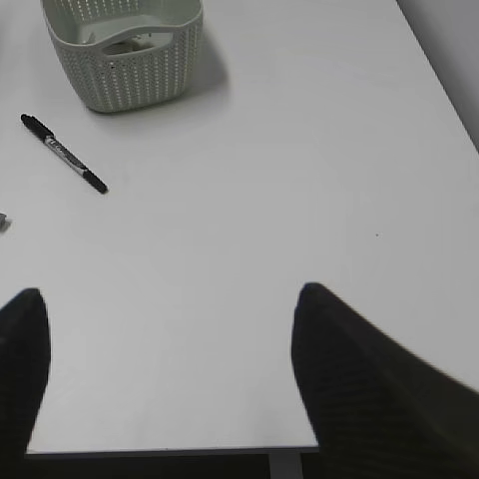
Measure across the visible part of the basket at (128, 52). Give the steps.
True span ≈ 13.9 cm
Opposite edges: (58, 56), (198, 56)
Apparent span = 198 - 58 = 140 px
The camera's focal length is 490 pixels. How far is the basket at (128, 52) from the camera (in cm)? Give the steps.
Distance = focal length * true span / apparent span = 490 * 13.9 / 140 = 48.6 cm
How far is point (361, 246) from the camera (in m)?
0.40
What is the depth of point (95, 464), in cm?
32.4
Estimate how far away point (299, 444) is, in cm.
31.3
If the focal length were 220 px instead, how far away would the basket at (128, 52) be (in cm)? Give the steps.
Distance = focal length * true span / apparent span = 220 * 13.9 / 140 = 21.8 cm
